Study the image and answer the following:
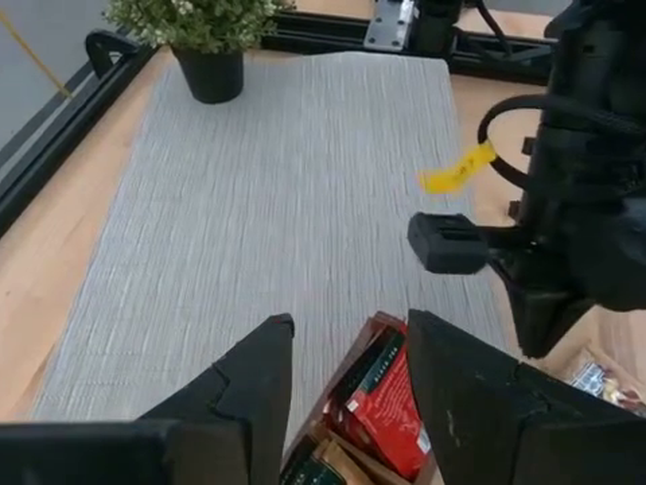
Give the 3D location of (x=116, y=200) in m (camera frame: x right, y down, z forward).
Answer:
(-0.204, -0.042, 0.421)

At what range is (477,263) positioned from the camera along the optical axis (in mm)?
241

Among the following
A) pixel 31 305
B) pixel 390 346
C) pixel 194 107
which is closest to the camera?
pixel 390 346

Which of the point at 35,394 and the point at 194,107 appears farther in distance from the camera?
the point at 194,107

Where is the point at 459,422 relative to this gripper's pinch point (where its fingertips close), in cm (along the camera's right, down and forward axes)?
(1.8, 1.1, -3.3)

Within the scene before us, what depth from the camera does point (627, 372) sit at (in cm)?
33.0

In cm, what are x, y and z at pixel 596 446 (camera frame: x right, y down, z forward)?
(2.8, 2.1, 4.6)

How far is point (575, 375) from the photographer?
32.8 cm

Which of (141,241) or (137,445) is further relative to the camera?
(141,241)

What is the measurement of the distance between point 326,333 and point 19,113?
2049 millimetres

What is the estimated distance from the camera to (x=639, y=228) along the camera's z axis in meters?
0.206

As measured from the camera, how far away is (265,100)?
517 mm

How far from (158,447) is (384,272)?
35.0 centimetres

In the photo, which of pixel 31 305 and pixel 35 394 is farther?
pixel 31 305

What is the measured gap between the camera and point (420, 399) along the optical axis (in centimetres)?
9.5

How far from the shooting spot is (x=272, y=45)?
579mm

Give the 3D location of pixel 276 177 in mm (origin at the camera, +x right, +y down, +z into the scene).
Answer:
(-48, -66, 444)

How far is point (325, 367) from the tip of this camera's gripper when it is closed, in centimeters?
23.0

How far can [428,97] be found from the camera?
52.2cm

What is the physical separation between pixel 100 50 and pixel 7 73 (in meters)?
1.931

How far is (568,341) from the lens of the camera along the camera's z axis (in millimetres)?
344

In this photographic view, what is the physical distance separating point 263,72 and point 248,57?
41 millimetres

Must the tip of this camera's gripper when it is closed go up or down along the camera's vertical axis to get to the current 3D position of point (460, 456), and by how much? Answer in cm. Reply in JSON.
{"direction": "down", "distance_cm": 1.7}

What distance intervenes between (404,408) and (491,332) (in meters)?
0.141

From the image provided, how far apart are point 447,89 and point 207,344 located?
1.330 feet

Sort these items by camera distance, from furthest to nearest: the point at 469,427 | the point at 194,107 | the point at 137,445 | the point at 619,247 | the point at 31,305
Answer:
the point at 194,107, the point at 31,305, the point at 619,247, the point at 469,427, the point at 137,445

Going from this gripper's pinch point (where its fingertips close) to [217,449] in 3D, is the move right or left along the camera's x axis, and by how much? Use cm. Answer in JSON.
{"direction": "left", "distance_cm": 1.7}
